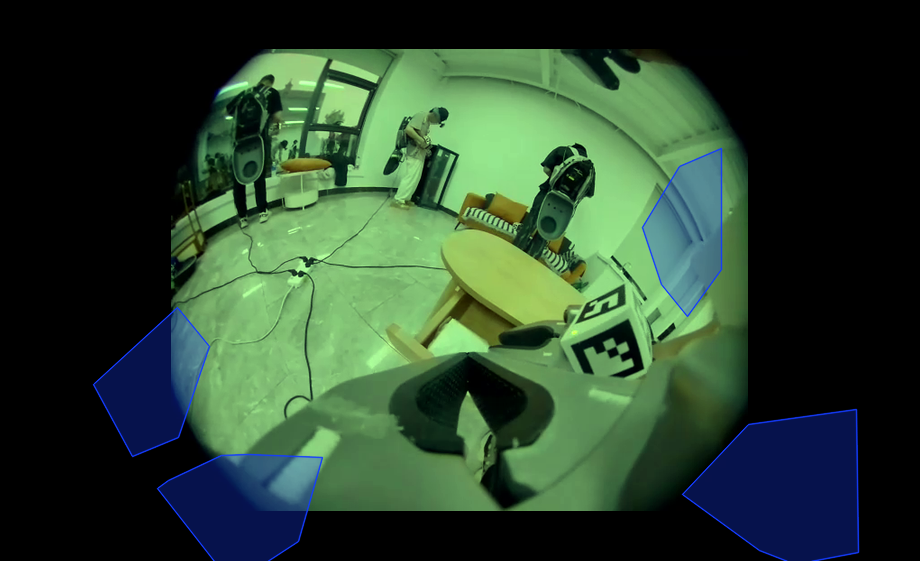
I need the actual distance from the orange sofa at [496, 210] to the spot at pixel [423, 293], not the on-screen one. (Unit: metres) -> 1.56 meters.
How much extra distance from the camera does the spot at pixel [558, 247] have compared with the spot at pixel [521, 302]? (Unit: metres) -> 1.29 meters.
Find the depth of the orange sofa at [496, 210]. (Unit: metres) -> 1.70 meters.
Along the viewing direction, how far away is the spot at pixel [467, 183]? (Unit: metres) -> 1.93 meters.
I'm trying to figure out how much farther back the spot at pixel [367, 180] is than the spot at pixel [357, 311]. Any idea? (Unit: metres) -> 1.18 meters.
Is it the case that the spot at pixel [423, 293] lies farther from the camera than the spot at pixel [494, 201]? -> No.
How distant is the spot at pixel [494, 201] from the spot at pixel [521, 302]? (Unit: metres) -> 1.86 meters.
